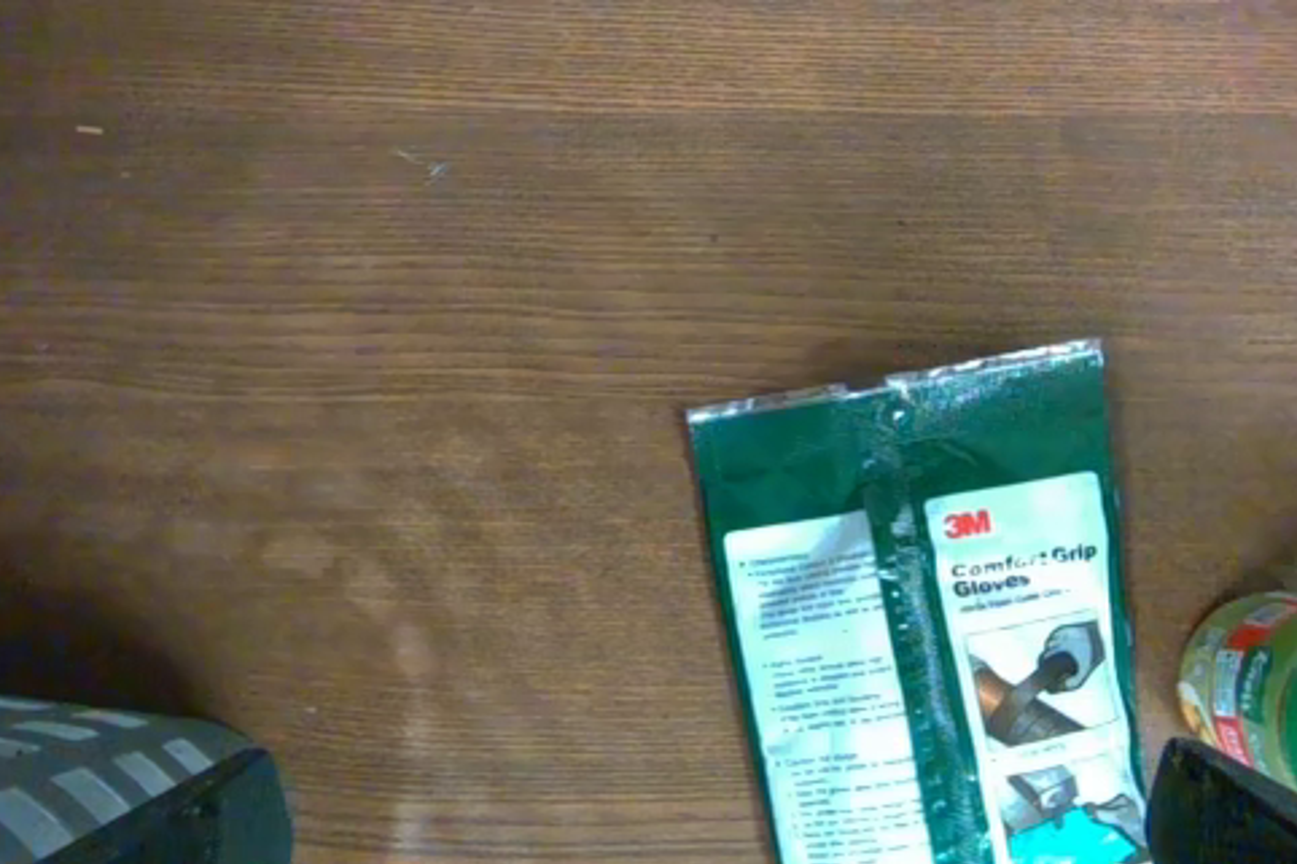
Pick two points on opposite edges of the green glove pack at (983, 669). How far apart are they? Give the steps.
Physical span ~ 13.3 cm
Edges: (746, 698), (1128, 653)
Span in the image = sqrt((1128 - 746)**2 + (698 - 653)**2) = 385 px
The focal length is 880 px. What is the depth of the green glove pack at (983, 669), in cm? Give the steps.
Depth = focal length * physical span / span in the image = 880 * 13.3 / 385 = 30.4 cm
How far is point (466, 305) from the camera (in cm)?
31.7
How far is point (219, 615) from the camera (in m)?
0.31
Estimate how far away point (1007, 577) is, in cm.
29.7
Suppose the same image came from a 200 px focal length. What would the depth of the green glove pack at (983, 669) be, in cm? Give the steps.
Depth = focal length * physical span / span in the image = 200 * 13.3 / 385 = 6.9 cm
